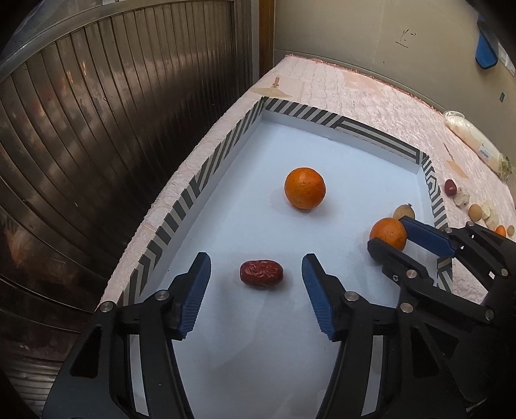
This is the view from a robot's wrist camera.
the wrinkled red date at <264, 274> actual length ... 28 mm
